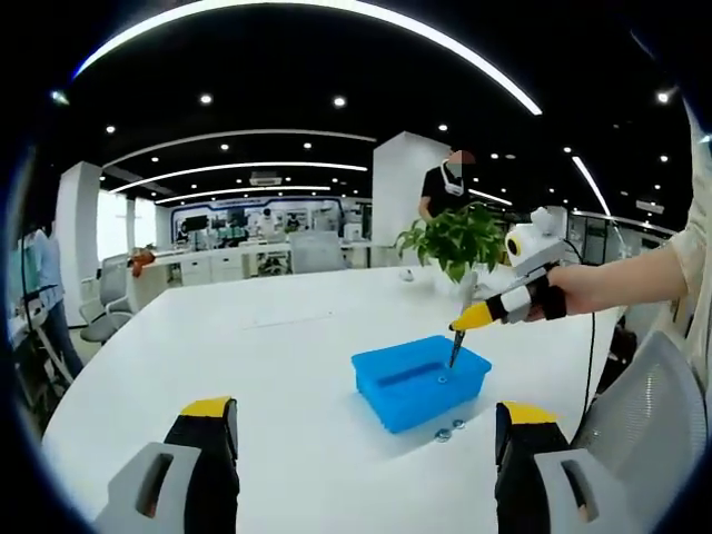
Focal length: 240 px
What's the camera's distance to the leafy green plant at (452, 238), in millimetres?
Approximately 686 millimetres.

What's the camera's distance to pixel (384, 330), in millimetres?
Approximately 529 millimetres.

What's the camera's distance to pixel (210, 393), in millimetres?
Approximately 273 millimetres.

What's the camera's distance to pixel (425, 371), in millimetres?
Approximately 364 millimetres.

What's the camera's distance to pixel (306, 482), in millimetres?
Approximately 167 millimetres.

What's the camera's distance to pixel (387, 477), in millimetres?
Approximately 179 millimetres.

